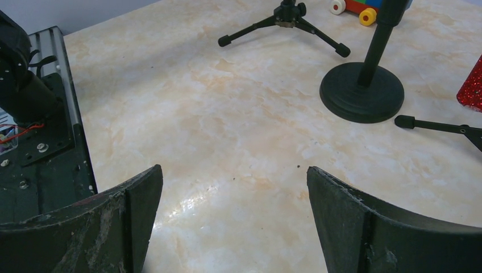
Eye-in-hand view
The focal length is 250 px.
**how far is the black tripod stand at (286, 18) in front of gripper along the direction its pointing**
~328 millimetres

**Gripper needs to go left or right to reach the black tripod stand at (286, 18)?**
right

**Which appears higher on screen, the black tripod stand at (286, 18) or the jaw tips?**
the black tripod stand at (286, 18)

